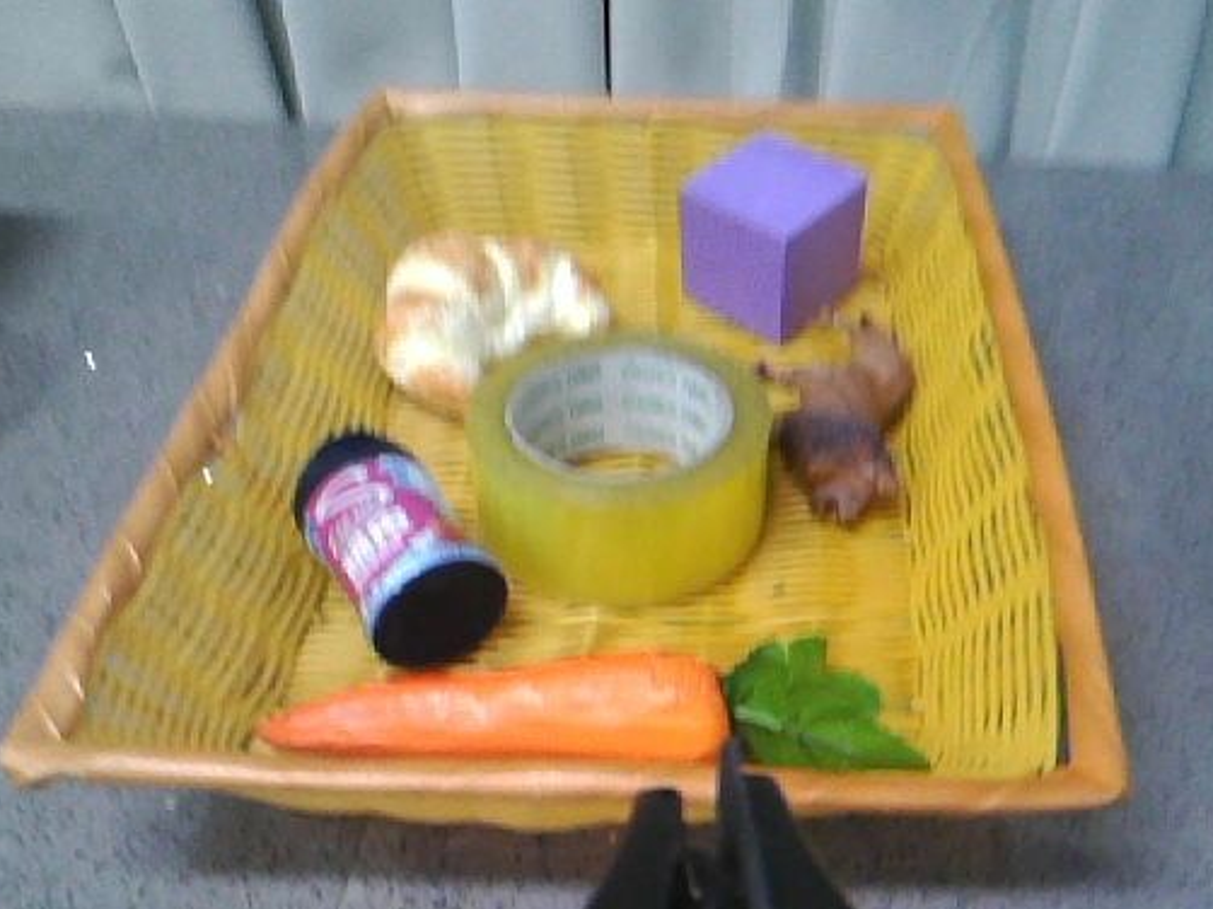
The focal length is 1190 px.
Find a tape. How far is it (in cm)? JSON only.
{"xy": [569, 421], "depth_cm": 46.7}
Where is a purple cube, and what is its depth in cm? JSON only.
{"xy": [774, 209], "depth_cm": 50.1}
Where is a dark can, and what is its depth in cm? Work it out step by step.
Location: (375, 518)
Opposite edges: (320, 450), (470, 652)
Apparent size = sqrt((470 - 320)**2 + (652 - 450)**2) = 252 px
Real size ~ 8.7 cm
Distance from the camera = focal length * real size / apparent size = 1190 * 8.7 / 252 = 41.1 cm
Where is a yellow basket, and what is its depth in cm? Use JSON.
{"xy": [204, 624], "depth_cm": 37.1}
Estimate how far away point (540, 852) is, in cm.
36.0
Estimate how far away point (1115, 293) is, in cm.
59.9
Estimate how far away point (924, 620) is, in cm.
41.4
